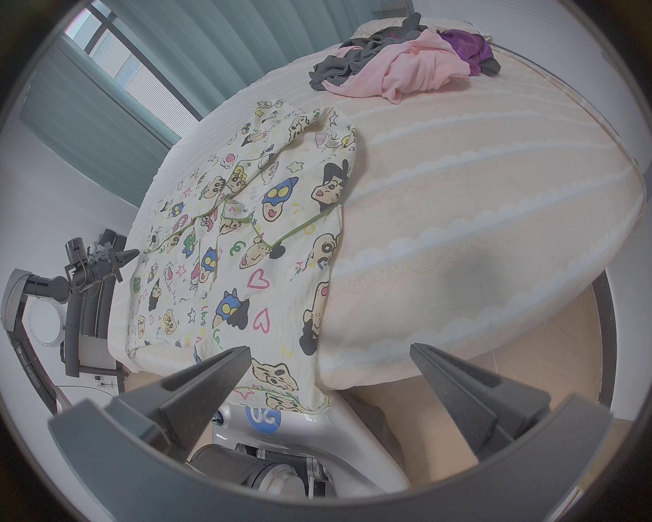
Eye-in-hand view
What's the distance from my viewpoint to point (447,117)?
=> About 0.169 m
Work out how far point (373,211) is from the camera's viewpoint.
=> About 0.163 m
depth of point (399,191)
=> About 0.160 m
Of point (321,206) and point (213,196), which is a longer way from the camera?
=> Point (213,196)
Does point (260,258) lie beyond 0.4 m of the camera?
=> No
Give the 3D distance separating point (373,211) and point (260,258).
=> About 0.126 m
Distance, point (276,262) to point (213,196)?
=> About 0.222 m
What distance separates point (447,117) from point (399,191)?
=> About 0.162 m
